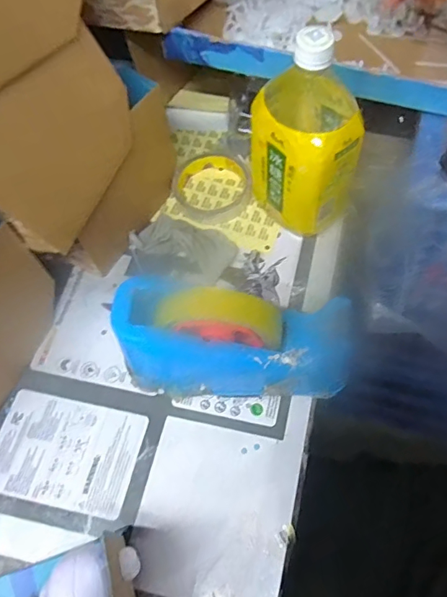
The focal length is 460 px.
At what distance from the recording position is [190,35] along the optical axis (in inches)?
17.70

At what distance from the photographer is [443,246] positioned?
0.450 m

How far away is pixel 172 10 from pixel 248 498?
1.479 ft

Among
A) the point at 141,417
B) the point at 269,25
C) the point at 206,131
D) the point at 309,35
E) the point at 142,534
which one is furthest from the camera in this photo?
the point at 206,131

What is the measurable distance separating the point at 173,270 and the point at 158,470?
0.657ft

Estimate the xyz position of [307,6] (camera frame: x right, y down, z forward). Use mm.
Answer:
(92, -312, 497)

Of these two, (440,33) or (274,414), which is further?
(440,33)

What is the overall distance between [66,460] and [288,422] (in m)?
0.201

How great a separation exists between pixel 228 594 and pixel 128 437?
0.155 metres

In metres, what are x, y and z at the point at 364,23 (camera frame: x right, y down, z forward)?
(0.154, -0.296, 0.494)

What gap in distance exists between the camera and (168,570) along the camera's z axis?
0.372m

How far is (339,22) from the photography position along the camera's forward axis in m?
0.485

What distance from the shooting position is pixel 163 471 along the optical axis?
0.406 metres

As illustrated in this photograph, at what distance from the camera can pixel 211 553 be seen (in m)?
0.376

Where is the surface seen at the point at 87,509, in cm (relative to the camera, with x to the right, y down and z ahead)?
(-11.4, 18.1, 39.9)

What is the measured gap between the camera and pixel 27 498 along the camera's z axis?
408mm

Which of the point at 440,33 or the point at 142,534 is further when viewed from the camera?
the point at 440,33

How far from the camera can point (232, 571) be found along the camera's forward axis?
37.0 cm

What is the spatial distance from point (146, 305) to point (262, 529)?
210mm

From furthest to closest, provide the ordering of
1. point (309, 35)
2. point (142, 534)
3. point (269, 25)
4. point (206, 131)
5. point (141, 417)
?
point (206, 131), point (269, 25), point (141, 417), point (142, 534), point (309, 35)

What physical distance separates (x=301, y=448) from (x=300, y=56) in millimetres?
324

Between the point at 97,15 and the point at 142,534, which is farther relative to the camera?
the point at 97,15

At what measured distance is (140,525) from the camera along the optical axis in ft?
1.279
